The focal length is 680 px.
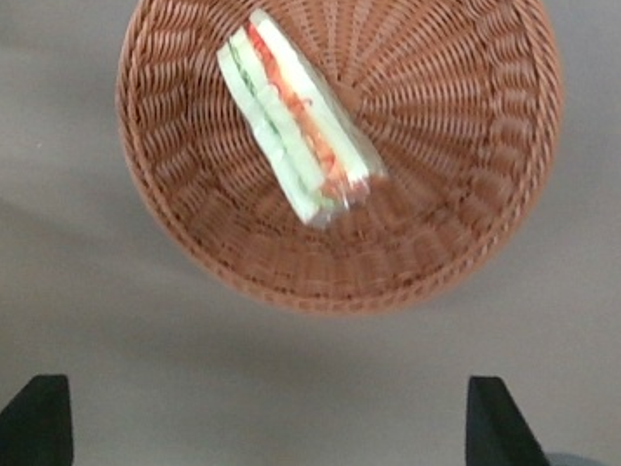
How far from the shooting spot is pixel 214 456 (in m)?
0.610

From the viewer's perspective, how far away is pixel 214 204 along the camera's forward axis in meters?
0.506

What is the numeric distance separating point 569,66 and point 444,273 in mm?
175

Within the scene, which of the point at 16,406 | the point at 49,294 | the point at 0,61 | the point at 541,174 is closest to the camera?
the point at 16,406

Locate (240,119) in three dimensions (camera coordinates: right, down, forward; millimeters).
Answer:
(-50, -83, 485)

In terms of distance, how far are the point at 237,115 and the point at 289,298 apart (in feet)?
0.447

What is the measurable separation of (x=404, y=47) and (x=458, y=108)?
59 millimetres

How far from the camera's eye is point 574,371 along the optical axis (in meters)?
0.564

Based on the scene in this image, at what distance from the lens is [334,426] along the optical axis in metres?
0.594

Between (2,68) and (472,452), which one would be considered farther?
(2,68)

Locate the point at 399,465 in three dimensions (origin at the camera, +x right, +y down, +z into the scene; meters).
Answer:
(0.077, 0.200, 0.605)

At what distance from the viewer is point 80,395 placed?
59.4 centimetres

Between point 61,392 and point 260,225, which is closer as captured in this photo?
point 61,392

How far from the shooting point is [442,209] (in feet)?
1.638

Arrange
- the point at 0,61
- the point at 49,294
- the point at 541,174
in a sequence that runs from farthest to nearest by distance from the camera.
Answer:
the point at 49,294, the point at 0,61, the point at 541,174

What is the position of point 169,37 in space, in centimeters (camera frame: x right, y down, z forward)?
(-9.5, -13.2, 44.7)

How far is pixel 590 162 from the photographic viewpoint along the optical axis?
0.499 m

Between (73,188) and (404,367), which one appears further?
(404,367)

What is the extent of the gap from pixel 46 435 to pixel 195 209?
0.357 m

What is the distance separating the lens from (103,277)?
1.813 ft

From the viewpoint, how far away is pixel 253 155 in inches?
19.58

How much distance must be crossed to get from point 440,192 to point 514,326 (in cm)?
13.7

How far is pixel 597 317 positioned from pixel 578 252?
0.196 ft
